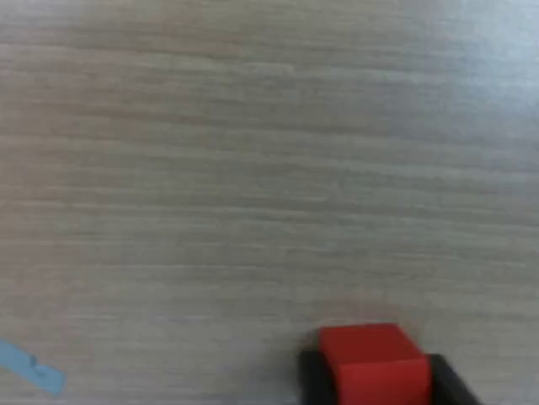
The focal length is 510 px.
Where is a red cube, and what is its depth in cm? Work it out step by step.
Location: (379, 367)
Opposite edges: (329, 364), (429, 364)
Apparent size = 429 - 329 = 100 px
Actual size ~ 2.6 cm
Depth = focal length * actual size / apparent size = 510 * 2.6 / 100 = 13.3 cm
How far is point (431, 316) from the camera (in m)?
0.164
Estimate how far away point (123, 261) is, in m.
0.151
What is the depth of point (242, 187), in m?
0.150
